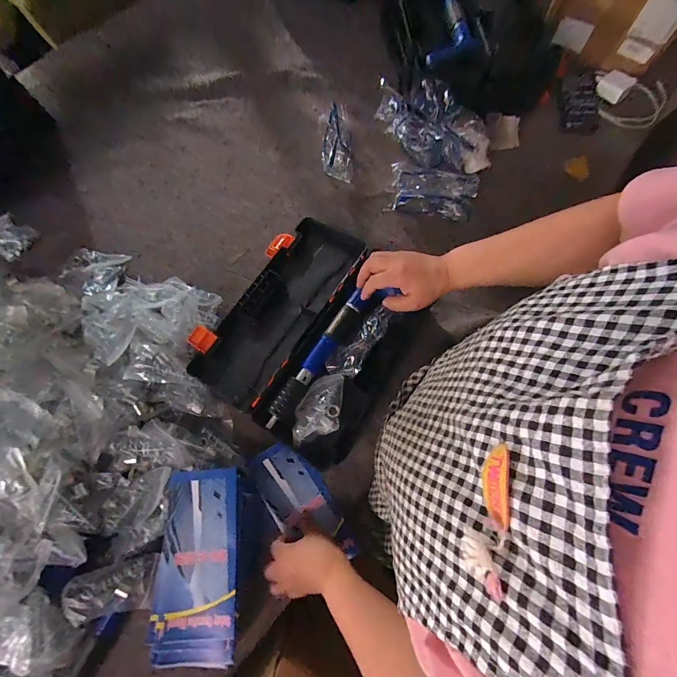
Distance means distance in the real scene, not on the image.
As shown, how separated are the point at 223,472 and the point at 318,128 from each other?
0.748 m

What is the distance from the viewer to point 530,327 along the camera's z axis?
23.3cm

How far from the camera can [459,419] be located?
0.783ft

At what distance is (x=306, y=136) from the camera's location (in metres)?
0.770

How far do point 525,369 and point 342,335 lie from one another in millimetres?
323

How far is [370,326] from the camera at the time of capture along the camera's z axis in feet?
1.668

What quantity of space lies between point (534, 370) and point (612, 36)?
3.355ft

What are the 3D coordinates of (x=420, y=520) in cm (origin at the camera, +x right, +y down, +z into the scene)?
(5.5, 12.4, 22.8)

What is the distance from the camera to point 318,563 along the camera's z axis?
1.480 ft

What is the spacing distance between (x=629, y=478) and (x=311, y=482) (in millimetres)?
469

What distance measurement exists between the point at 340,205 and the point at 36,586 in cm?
77.1

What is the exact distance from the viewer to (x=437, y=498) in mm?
222

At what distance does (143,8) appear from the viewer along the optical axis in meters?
1.003

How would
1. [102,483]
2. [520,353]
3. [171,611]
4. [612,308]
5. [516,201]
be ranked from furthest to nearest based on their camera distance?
1. [516,201]
2. [102,483]
3. [171,611]
4. [520,353]
5. [612,308]

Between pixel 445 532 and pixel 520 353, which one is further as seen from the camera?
pixel 520 353

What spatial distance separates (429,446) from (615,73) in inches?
37.38

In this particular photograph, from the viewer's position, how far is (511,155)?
2.353ft

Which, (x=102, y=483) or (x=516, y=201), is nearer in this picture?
(x=102, y=483)

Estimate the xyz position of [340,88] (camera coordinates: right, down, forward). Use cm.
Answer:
(0.5, -61.5, 82.7)

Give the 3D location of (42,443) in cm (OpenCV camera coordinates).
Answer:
(-39.9, 14.1, 45.2)

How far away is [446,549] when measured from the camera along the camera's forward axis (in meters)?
0.201

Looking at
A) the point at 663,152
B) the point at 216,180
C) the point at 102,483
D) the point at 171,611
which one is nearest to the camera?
the point at 171,611
